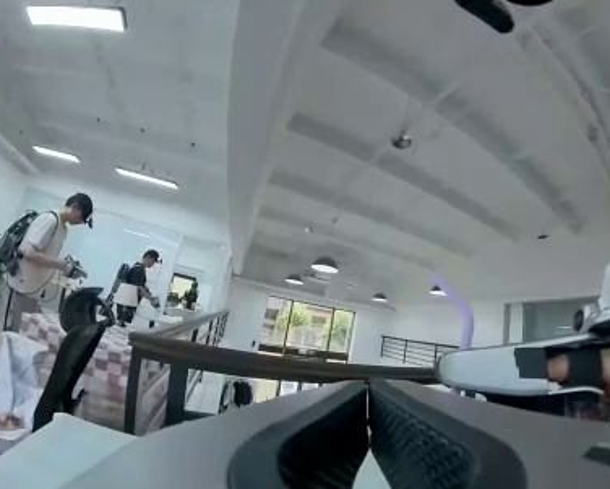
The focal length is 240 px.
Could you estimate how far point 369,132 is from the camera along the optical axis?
3233 millimetres

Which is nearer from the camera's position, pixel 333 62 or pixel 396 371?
pixel 396 371

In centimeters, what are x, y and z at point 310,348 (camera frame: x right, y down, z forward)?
(7.4, 282.2, 635.0)

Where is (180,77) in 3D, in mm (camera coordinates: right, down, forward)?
(-1764, -2236, 2974)

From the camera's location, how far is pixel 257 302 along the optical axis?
6.779 meters

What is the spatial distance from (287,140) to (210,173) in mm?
2155

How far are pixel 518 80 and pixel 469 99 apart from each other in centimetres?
58.2

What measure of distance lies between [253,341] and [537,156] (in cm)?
733.5

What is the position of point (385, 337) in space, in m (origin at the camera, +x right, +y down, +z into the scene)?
(2.158, 2.585, 6.186)

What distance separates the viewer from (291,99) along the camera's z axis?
2929 millimetres

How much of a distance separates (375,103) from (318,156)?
144.4 cm

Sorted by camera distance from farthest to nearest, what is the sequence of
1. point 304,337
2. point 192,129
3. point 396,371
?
point 304,337, point 192,129, point 396,371

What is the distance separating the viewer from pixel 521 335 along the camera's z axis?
4293 mm

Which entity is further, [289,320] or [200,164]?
[289,320]

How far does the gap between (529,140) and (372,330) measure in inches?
222.10

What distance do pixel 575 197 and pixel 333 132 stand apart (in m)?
4.262

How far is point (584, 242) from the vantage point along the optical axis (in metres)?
3.047

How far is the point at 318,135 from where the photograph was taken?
3.483 meters

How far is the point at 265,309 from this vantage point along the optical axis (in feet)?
22.017

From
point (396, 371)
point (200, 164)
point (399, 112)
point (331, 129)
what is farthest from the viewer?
point (200, 164)

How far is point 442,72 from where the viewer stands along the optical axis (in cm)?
199.7

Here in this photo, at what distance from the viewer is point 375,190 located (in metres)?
4.494

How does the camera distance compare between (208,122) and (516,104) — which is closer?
(516,104)
